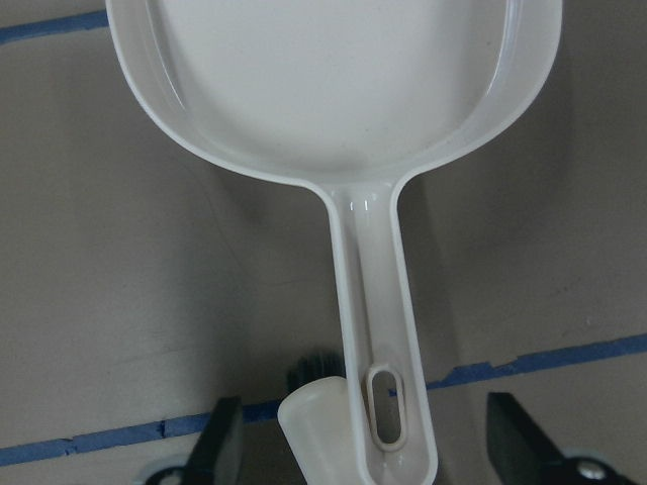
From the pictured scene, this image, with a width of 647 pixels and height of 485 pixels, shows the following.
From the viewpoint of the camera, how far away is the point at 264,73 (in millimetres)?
269

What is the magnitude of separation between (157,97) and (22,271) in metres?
0.13

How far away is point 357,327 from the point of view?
0.19 meters

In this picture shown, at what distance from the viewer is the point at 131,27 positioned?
241mm

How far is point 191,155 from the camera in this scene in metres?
0.27

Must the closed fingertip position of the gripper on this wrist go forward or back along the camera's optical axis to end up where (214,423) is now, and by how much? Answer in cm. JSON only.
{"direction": "back", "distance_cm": 3.1}

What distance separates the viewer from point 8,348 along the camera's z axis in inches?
10.50

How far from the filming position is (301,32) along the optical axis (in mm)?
269

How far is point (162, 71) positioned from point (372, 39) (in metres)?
0.12

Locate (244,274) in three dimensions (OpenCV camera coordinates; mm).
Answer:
(-47, 17, 269)

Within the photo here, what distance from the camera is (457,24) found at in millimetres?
272

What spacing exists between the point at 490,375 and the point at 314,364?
3.97 inches

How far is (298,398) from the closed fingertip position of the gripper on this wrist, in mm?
62

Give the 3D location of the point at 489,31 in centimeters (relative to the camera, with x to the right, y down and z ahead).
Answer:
(9.5, -12.3, 27.2)

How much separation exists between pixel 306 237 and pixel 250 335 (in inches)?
2.55

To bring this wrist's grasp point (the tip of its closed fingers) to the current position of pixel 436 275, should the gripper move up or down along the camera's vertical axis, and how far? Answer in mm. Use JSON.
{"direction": "up", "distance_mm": 40}

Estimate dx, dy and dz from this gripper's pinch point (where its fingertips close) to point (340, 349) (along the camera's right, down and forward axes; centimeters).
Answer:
(-0.4, 0.3, 10.8)

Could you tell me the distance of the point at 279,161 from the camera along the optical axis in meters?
0.27

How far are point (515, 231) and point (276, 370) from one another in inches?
6.25

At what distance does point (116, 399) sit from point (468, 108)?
0.26m

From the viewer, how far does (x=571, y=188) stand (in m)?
0.27

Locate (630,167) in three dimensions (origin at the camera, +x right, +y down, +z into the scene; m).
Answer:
(0.177, -0.045, 0.273)
